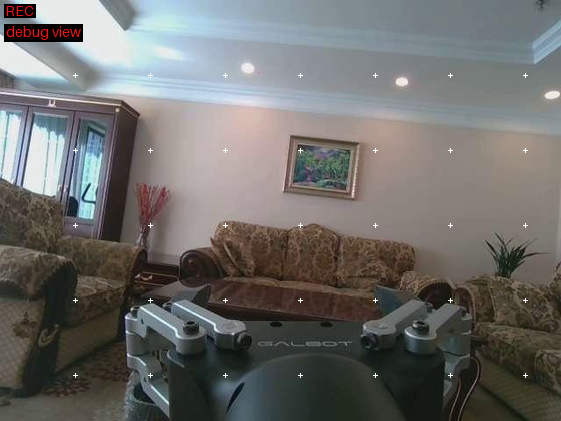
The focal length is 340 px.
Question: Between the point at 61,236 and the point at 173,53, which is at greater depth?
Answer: point at 173,53

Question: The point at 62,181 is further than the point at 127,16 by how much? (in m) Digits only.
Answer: 0.61

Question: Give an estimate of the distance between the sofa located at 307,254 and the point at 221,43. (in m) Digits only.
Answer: 2.18

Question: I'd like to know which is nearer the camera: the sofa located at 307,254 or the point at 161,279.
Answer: point at 161,279

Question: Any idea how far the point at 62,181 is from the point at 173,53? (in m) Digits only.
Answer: 1.77

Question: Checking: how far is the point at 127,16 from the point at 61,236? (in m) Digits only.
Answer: 1.99

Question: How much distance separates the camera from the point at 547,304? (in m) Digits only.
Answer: 2.28

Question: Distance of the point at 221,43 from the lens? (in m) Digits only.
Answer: 3.14

